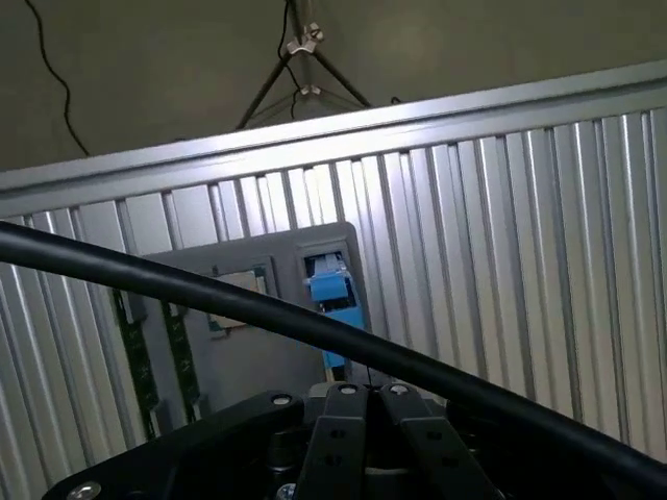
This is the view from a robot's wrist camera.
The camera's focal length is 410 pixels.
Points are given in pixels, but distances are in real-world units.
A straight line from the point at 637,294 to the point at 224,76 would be 1130 millimeters long.
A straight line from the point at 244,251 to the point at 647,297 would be 348 millimeters long.
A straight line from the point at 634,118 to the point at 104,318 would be 479 millimeters long.
